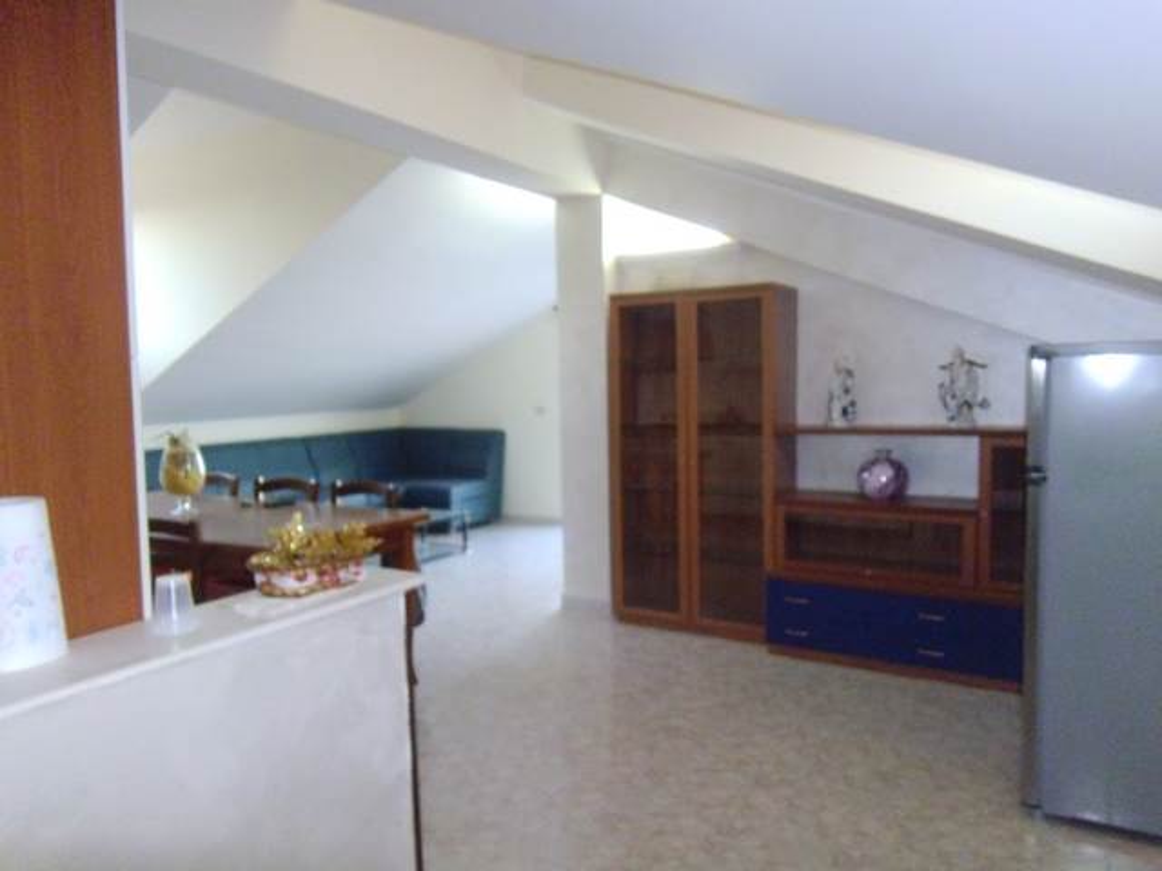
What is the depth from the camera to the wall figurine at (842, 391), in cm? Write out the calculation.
Edge pixels: (842, 355), (842, 426)
Real size across the line of sight ≈ 35.2 cm
Size in the image = 426 − 355 = 71 px
Focal length ≈ 870 px
Depth = focal length × real size ÷ size in the image = 870 × 35.2 ÷ 71 = 431.3 cm
